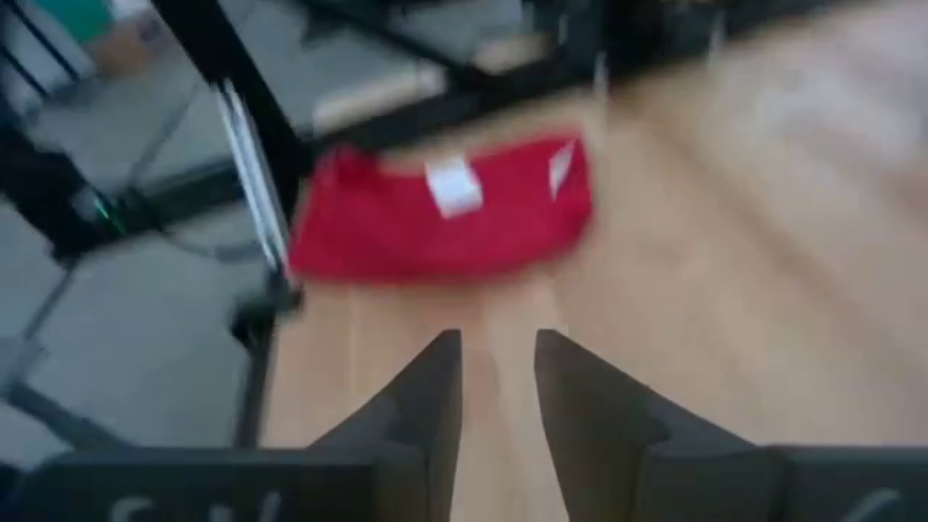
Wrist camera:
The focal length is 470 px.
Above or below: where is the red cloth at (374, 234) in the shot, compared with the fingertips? above
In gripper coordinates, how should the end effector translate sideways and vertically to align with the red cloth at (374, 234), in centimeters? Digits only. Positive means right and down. (-6.6, 3.4)
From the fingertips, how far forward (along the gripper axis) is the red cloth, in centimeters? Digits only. 19.8
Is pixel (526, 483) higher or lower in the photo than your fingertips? lower
